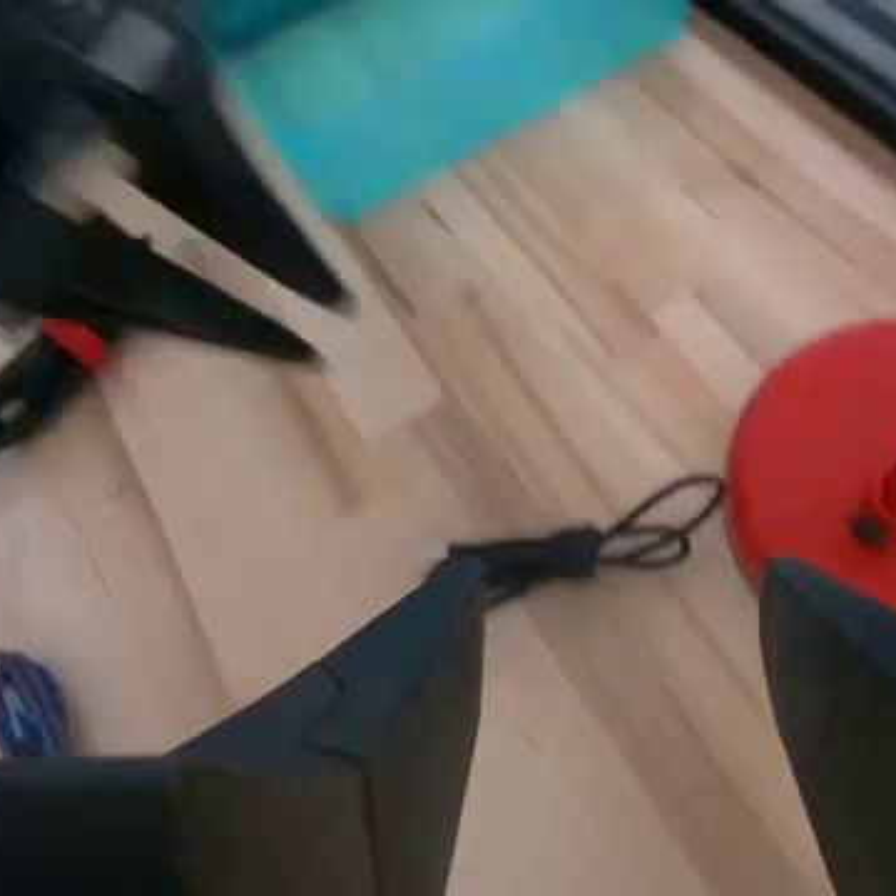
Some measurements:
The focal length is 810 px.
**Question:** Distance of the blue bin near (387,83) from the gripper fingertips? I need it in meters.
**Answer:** Estimated at 0.43 meters.

